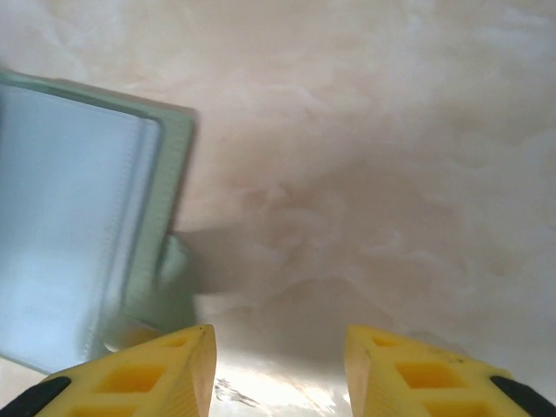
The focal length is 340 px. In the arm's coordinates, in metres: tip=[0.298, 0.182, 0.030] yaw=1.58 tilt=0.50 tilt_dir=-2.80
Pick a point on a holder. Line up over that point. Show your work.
Holder: at (79, 217)
Spot straight below the gripper: (290, 318)
Gap right in the image ≈ -0.076 m
Gap up in the image ≈ 0.034 m
Image right, in the arm's axes = (cos(yaw), sin(yaw)) = (cos(1.58), sin(1.58)) = (-0.009, 1.000)
Image up, in the arm's axes = (-sin(yaw), cos(yaw)) = (-1.000, -0.009)
Move = gap right × image right + gap up × image up = -0.076 × (-0.009, 1.000) + 0.034 × (-1.000, -0.009) = (-0.033, -0.076) m
Goal = tip + move = (0.298, 0.182) + (-0.033, -0.076) = (0.265, 0.106) m
Length of the move = √((-0.033)² + (-0.076)²) = 0.083 m
Lined up before the move (within 0.02 m)? 0.083 ≥ 0.02, so no
